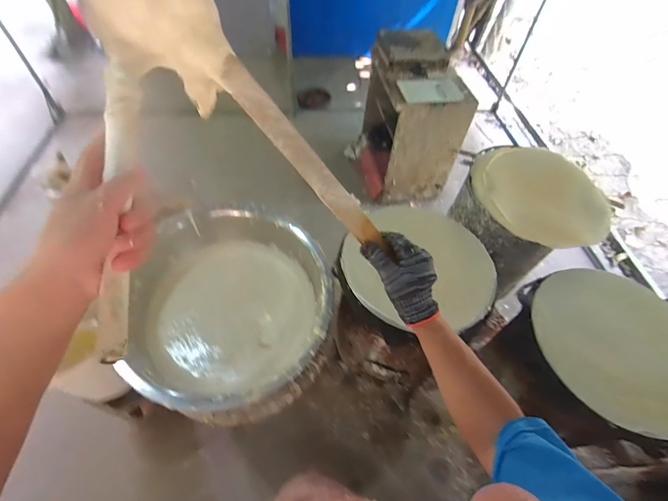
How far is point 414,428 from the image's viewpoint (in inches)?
53.64

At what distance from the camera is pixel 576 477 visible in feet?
1.062

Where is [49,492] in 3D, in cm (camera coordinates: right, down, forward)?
(-95.4, 81.3, 112.3)

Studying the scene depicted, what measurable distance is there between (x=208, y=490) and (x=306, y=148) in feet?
4.600

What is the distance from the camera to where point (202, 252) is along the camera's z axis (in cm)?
99.6

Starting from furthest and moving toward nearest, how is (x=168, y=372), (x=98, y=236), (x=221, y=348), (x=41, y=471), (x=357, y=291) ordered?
1. (x=41, y=471)
2. (x=221, y=348)
3. (x=168, y=372)
4. (x=357, y=291)
5. (x=98, y=236)

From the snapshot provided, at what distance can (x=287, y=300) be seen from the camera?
103.8 cm

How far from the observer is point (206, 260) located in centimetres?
99.8

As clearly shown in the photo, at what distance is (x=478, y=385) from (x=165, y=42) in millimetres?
508

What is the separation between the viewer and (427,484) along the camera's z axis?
1.304 meters

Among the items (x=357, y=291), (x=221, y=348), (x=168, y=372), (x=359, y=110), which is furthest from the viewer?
(x=359, y=110)

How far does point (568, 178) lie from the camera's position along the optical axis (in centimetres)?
101.8

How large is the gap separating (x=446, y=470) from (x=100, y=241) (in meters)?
1.525

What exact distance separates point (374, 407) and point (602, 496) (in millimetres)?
1184

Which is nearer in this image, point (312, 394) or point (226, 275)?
point (226, 275)

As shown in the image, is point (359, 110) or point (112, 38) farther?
point (359, 110)

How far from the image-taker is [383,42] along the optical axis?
173.7cm

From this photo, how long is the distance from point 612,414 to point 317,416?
985 mm

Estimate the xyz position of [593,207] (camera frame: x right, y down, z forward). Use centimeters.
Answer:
(79.3, -13.2, 99.7)

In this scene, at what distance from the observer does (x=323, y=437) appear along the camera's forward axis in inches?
51.94

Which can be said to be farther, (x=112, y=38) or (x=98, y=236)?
(x=112, y=38)

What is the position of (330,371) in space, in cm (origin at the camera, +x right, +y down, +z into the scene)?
(-1.6, 53.2, 145.0)

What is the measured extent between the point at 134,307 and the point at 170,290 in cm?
9.7
